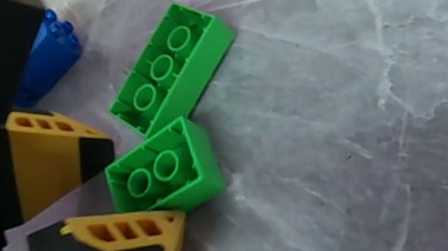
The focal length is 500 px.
Would a rightward swipe starting at the small blue brick @ column 57, row 50, as seen by the camera, head toward the square green brick @ column 172, row 171? -> yes
If the square green brick @ column 172, row 171 slides left in the image, does the sideways gap between it and the small blue brick @ column 57, row 50 get smaller? -> yes
Treated as a south-up map, would the small blue brick @ column 57, row 50 lie to the south of the square green brick @ column 172, row 171? -> yes
